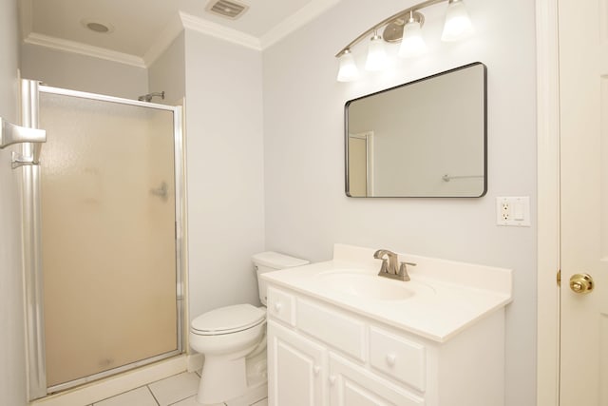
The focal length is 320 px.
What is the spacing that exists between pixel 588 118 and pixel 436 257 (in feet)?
2.46

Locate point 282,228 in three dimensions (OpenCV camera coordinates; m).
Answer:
(-0.16, 0.19, 2.41)

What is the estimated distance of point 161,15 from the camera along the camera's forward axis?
2211mm

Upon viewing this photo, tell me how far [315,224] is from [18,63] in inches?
76.2

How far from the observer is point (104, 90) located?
284 cm

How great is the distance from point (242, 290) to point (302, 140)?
1243 millimetres

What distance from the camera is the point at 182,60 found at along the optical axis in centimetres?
225

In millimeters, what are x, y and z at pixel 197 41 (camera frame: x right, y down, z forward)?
(-757, -1144, 2252)

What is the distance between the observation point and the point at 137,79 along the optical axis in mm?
2984

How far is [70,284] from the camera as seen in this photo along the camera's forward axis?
1869 millimetres

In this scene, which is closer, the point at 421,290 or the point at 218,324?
the point at 421,290

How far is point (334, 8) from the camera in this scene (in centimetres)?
193

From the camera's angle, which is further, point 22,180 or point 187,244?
point 187,244

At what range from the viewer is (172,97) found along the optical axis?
8.09ft

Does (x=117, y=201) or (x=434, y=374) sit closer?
(x=434, y=374)

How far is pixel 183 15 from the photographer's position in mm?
2166

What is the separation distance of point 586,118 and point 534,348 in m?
0.84

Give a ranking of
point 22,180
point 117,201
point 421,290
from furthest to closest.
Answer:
point 117,201 > point 22,180 > point 421,290

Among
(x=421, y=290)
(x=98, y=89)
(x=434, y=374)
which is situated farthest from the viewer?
(x=98, y=89)

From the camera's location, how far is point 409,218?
1572 mm

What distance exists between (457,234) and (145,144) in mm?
1960

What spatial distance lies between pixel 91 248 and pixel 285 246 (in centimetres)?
124

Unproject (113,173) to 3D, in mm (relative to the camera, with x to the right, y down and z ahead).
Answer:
(-1204, -186, 2010)
